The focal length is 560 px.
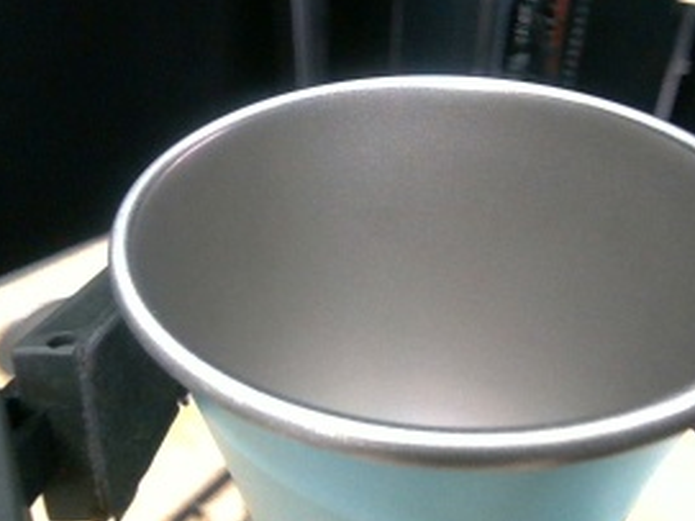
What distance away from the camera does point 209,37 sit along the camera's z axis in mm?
1132

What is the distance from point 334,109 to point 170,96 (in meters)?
1.09

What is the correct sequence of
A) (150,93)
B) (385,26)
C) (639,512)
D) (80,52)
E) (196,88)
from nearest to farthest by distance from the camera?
(639,512) < (80,52) < (150,93) < (196,88) < (385,26)

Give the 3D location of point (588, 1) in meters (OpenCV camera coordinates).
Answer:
(0.741, -0.797, 1.658)

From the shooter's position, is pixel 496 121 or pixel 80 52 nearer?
pixel 496 121

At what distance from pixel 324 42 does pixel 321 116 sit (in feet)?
4.40

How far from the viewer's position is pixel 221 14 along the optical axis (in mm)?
1142

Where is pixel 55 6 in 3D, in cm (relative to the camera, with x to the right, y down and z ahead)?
(-45.1, -39.2, 85.5)

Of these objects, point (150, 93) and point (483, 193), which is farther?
point (150, 93)

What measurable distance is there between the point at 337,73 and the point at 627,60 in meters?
0.89

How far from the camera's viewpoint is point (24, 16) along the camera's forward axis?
825 millimetres

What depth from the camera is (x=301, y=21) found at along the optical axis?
1.26 meters

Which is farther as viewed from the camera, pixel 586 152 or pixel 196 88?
pixel 196 88

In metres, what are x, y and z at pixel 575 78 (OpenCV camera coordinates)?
(0.748, -0.597, 1.781)

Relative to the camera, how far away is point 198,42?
3.661 feet

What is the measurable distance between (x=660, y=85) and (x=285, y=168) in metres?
1.77

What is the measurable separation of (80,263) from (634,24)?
5.412 feet

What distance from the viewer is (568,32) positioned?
1751mm

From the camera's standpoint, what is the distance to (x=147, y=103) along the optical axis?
1061mm

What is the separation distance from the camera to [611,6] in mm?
1600

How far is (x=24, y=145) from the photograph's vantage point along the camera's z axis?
88.7 cm

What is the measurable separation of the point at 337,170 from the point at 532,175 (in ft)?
0.13

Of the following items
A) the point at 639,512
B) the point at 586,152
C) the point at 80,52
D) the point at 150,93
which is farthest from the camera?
the point at 150,93
